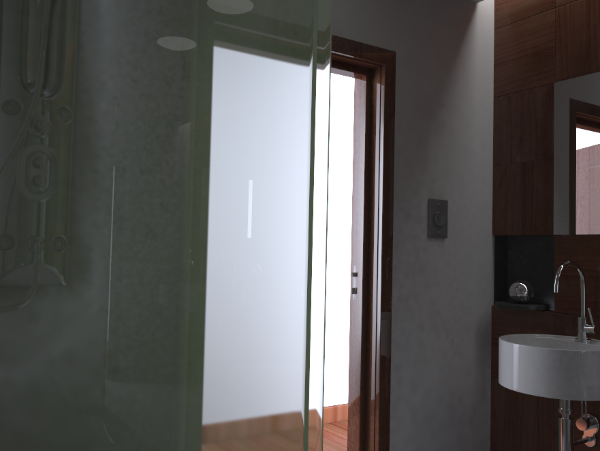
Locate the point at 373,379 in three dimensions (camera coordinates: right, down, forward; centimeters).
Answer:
(29, 61, 241)

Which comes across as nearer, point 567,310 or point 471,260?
point 567,310

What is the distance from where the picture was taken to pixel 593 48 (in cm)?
241

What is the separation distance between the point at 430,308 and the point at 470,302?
249 mm

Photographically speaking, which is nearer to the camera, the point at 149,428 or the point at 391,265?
the point at 149,428

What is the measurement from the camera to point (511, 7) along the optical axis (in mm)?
2738

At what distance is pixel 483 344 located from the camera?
107 inches

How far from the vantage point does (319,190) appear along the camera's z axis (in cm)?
132

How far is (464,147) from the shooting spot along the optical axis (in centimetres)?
269

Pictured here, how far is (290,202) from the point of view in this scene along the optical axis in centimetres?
128

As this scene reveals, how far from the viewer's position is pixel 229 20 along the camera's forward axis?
3.97ft

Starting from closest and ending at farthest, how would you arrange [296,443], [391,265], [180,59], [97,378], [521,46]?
[97,378] < [180,59] < [296,443] < [391,265] < [521,46]

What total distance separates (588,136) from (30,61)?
2.12 metres

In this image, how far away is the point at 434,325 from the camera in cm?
256

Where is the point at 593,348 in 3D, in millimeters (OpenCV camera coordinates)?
(1095, 457, 2271)

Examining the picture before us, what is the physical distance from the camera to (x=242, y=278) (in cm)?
121

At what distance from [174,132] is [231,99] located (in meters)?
0.15

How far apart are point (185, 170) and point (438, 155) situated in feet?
5.48

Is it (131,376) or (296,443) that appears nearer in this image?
(131,376)

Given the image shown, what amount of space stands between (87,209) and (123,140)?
14cm

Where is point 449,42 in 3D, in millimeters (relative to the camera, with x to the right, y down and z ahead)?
(651, -797, 2647)

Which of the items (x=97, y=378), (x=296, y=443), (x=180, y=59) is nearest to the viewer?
(x=97, y=378)

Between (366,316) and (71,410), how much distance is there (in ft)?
5.15
